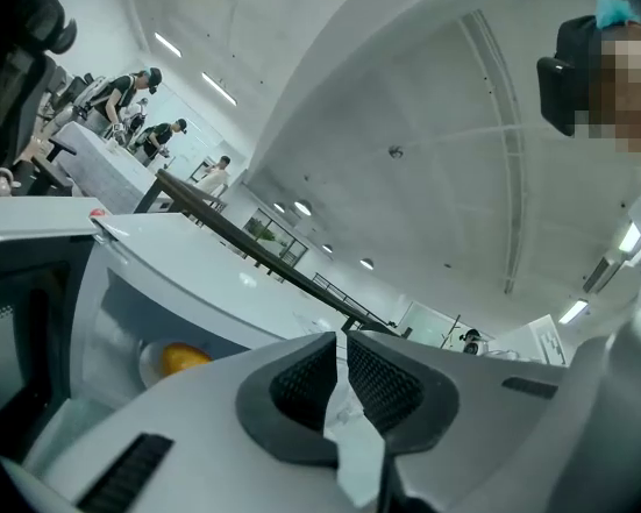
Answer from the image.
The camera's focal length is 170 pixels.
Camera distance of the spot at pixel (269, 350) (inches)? 3.2 in.
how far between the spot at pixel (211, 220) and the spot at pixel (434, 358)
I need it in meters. 0.838 m.
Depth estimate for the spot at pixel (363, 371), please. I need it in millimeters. 88 mm.
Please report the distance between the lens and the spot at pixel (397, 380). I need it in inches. 2.5 in.
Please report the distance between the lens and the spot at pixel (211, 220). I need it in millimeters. 688 mm.
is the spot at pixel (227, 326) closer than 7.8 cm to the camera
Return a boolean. False
